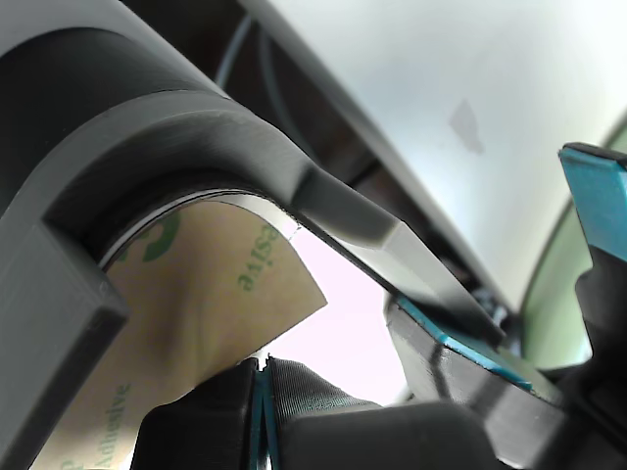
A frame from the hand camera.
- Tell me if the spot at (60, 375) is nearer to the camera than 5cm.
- No
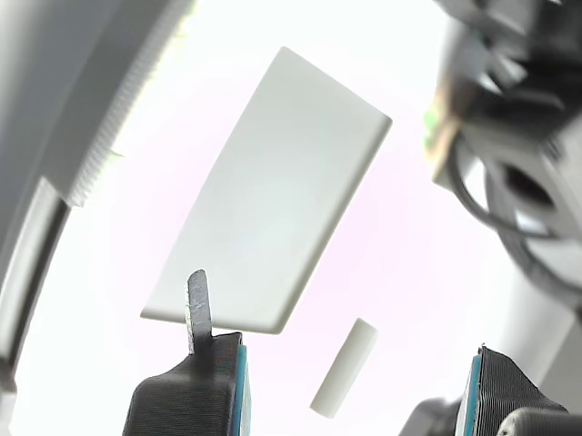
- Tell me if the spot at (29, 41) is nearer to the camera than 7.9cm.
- No
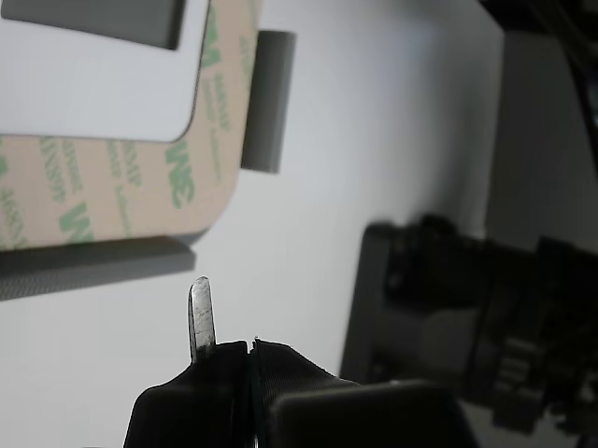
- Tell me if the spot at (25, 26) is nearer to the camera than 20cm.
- Yes
